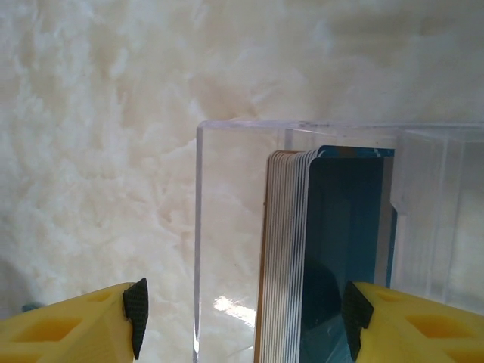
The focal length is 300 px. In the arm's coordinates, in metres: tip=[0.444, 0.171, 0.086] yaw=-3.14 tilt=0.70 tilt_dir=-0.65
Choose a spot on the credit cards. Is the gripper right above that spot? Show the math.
Credit cards: pixel (281, 257)
Where the gripper would land: (320, 246)
Error right in the picture ≈ 0.007 m, after correcting for the viewing angle (in raw pixels, the point is left of the landing spot)
Error up in the picture ≈ 0.012 m, after correcting for the viewing angle (in raw pixels, the point is below the landing spot)
Picture right, in the arm's axes = (cos(yaw), sin(yaw)) = (cos(-3.14), sin(-3.14)) = (-1.000, -0.002)
Picture up, in the arm's axes = (-sin(yaw), cos(yaw)) = (0.002, -1.000)
Move = error right × picture right + error up × picture up = 0.007 × (-1.000, -0.002) + 0.012 × (0.002, -1.000) = (-0.007, -0.012) m
New position = tip + move = (0.444, 0.171) + (-0.007, -0.012) = (0.437, 0.159) m
Length of the move = √((-0.007)² + (-0.012)²) = 0.014 m
Lined up (within 0.02 m)? 0.014 < 0.02, so yes
